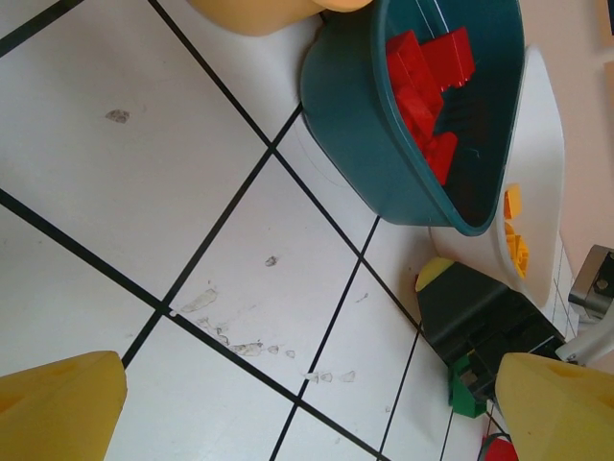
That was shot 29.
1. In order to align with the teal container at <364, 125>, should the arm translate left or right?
Looks like right.
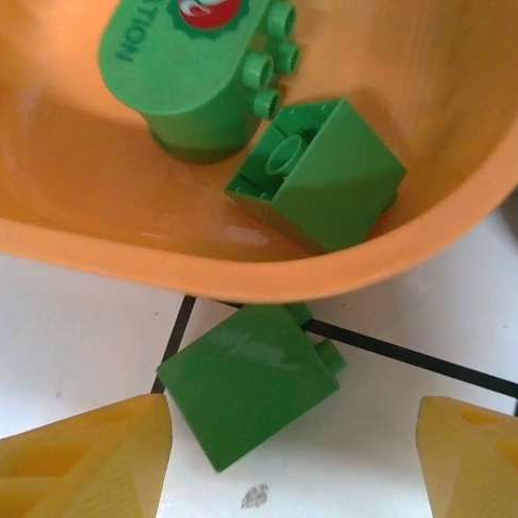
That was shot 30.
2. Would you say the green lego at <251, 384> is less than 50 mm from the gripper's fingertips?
yes
